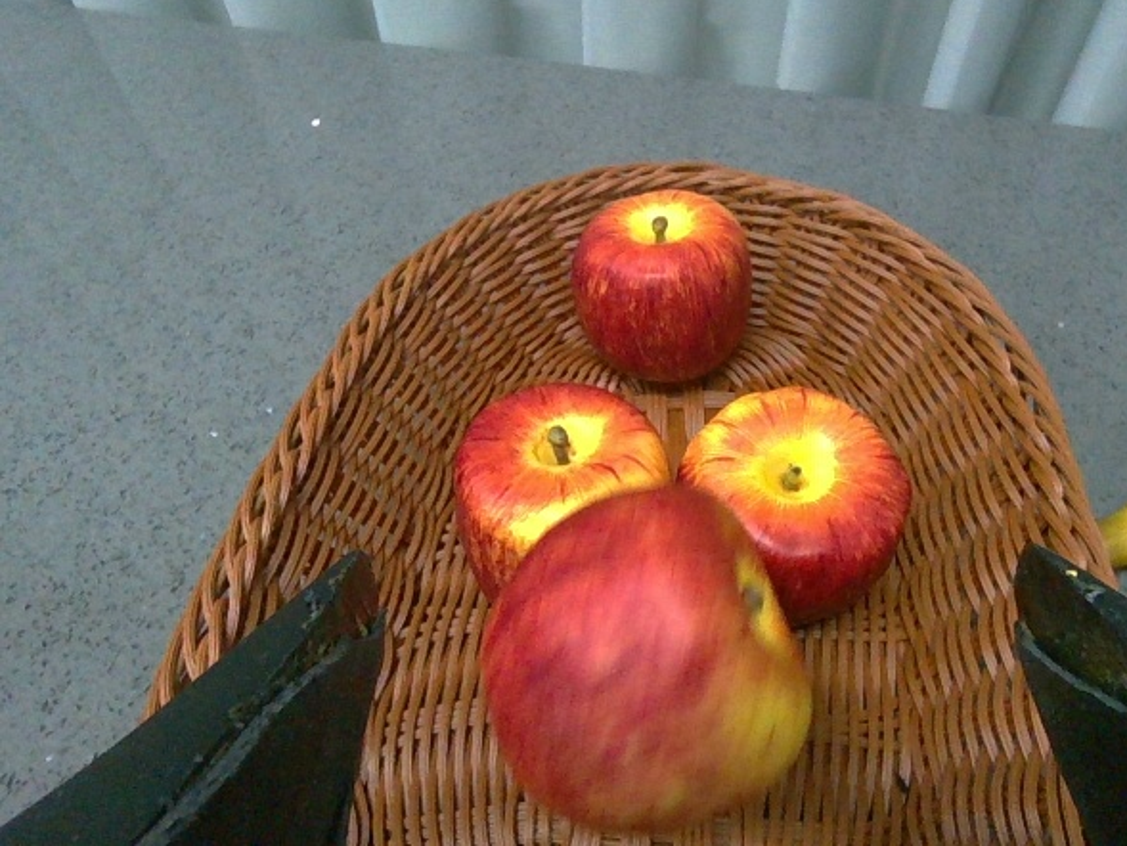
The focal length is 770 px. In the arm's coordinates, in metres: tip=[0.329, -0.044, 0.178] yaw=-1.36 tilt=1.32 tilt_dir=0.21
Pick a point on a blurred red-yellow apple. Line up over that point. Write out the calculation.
Blurred red-yellow apple: at (641, 663)
Going straight down, the gripper lands at: (659, 705)
Error right in the image ≈ -0.003 m
Error up in the image ≈ 0.006 m
Image right, in the arm's axes = (cos(yaw), sin(yaw)) = (cos(-1.36), sin(-1.36)) = (0.209, -0.978)
Image up, in the arm's axes = (-sin(yaw), cos(yaw)) = (0.978, 0.209)
Move = error right × image right + error up × image up = -0.003 × (0.209, -0.978) + 0.006 × (0.978, 0.209) = (0.005, 0.004) m
Target = tip + move = (0.329, -0.044) + (0.005, 0.004) = (0.334, -0.040) m
Length of the move = √(0.005² + 0.004²) = 0.006 m
Lined up already (within 0.02 m)? 0.006 < 0.02, so yes
